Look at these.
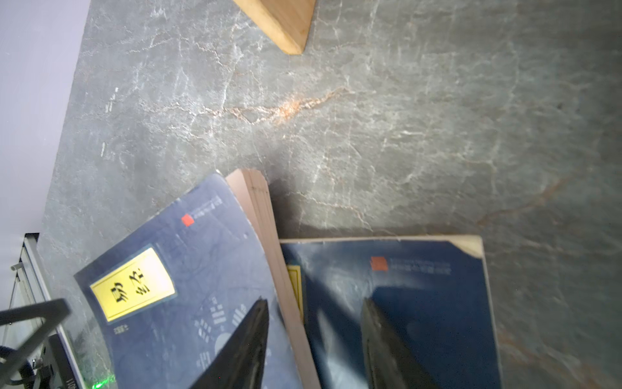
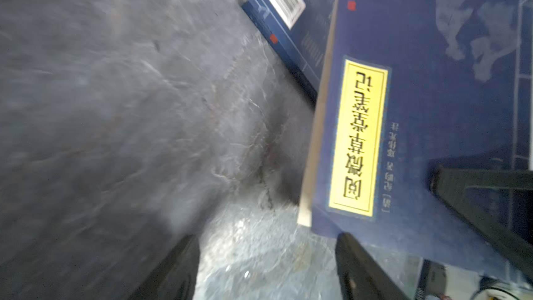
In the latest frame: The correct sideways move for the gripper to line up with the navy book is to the right.
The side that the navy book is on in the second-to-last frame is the left.
